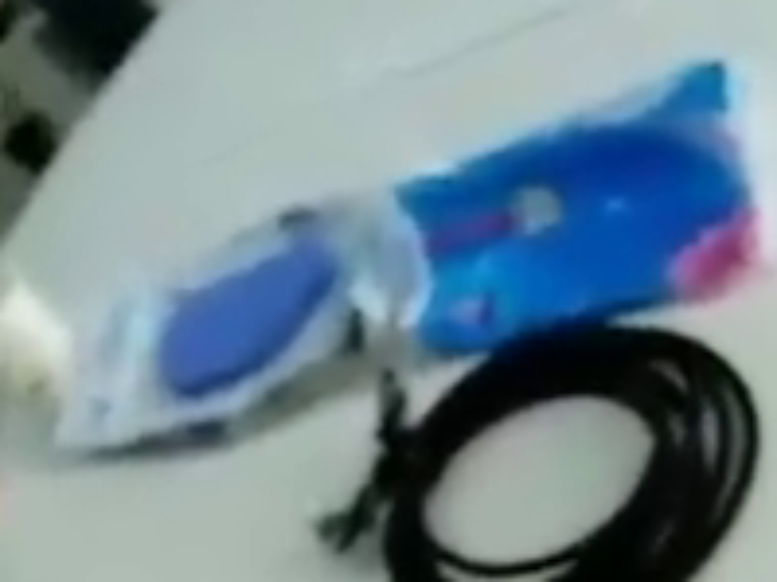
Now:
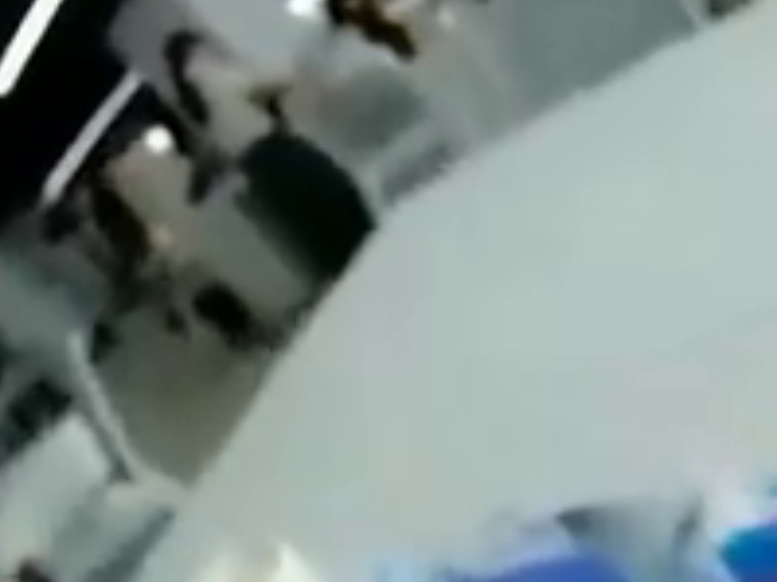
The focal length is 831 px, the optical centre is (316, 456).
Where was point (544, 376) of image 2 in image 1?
[281, 114]
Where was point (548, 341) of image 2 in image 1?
[288, 85]
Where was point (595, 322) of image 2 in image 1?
[332, 60]
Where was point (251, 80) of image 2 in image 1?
out of view
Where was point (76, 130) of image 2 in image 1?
out of view
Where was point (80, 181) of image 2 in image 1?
out of view
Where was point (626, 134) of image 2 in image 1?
out of view
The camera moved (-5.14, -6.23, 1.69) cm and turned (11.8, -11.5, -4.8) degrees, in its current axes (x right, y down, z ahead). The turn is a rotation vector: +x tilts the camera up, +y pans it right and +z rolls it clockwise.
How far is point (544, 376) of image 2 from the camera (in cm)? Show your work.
Match in image 1: (281, 114)
Lens distortion: too large to triangulate
Depth by eye ≈ 53.4 cm
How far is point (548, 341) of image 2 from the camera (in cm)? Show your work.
Match in image 1: (288, 85)
Lens distortion: too large to triangulate
Depth by eye ≈ 56.4 cm
